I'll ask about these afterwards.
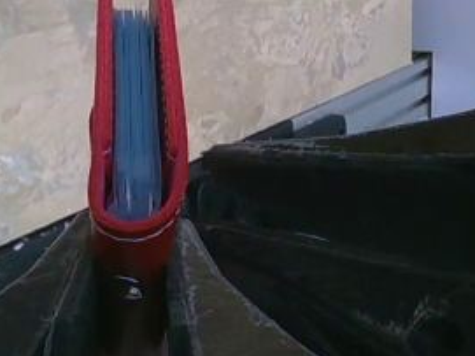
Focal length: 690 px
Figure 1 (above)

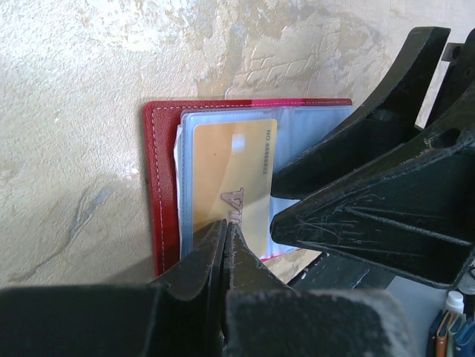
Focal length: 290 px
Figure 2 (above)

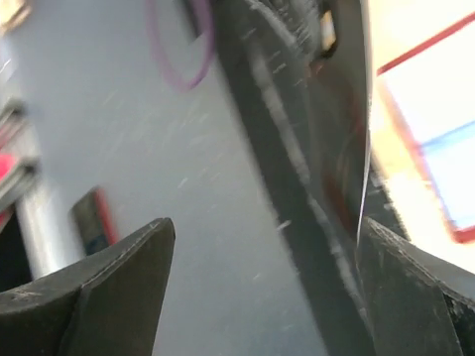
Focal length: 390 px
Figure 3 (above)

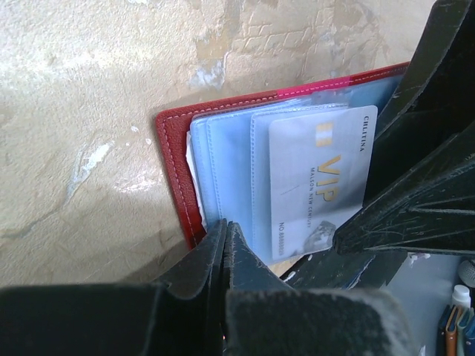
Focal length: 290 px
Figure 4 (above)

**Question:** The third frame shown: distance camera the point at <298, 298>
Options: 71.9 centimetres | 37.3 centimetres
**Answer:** 37.3 centimetres

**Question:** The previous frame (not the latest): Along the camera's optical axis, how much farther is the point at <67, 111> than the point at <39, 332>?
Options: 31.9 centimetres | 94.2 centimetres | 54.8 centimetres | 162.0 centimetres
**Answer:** 54.8 centimetres

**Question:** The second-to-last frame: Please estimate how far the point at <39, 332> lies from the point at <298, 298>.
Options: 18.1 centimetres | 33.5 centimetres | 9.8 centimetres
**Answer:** 33.5 centimetres

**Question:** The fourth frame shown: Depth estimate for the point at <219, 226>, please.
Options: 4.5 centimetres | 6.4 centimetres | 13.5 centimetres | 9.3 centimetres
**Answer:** 13.5 centimetres

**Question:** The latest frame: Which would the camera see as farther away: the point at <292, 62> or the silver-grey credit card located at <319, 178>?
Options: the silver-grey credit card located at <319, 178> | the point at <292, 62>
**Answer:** the point at <292, 62>

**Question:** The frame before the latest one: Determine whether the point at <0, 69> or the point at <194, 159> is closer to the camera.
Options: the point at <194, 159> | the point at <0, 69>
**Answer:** the point at <194, 159>

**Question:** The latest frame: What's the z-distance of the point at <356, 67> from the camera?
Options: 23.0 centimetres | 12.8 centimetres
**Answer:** 23.0 centimetres

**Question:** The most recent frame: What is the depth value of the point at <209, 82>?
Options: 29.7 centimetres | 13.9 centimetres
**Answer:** 13.9 centimetres

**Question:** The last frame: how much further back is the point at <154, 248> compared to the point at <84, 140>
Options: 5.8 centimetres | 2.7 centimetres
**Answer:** 2.7 centimetres

